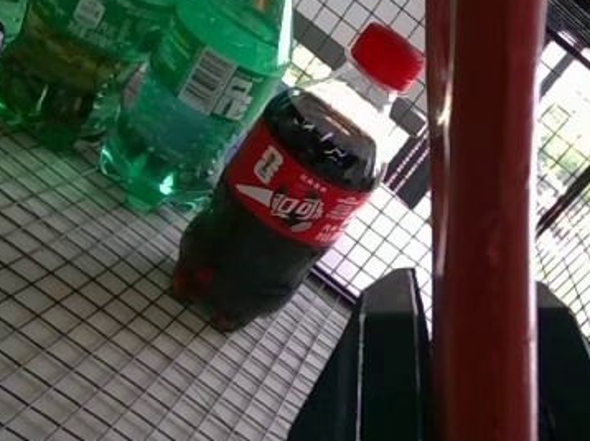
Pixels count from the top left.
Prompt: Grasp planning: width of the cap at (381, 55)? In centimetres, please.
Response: It measures about 2.9 centimetres.

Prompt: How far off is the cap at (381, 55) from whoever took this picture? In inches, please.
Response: It's about 10.4 inches away.

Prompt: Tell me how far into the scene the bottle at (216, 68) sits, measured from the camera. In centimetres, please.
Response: The bottle at (216, 68) sits about 29.8 centimetres away.

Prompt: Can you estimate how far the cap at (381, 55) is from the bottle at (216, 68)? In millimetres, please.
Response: approx 83 millimetres

